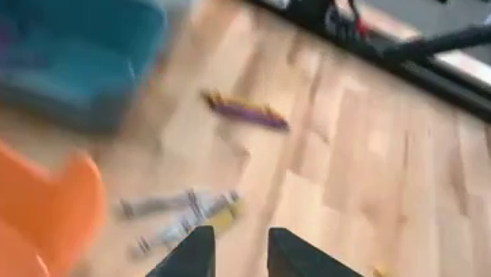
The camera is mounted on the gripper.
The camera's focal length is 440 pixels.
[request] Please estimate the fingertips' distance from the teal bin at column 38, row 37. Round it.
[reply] 43 centimeters
